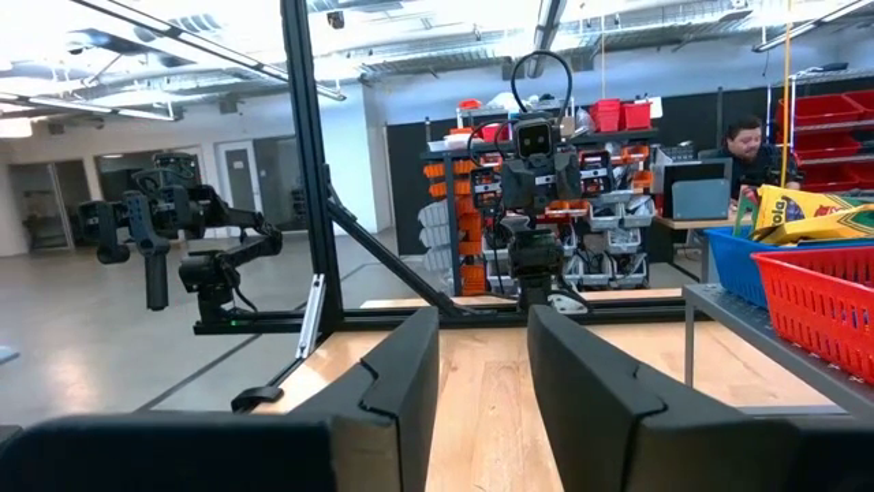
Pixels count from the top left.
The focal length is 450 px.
Could you work out how far sideways the hand has to go to line up with the blue basket at pixel x=732, y=248? Roughly is fine. Right by 24 cm
Tell me how much farther the gripper must advance to line up with the blue basket at pixel x=732, y=248. Roughly is fine. 26 cm
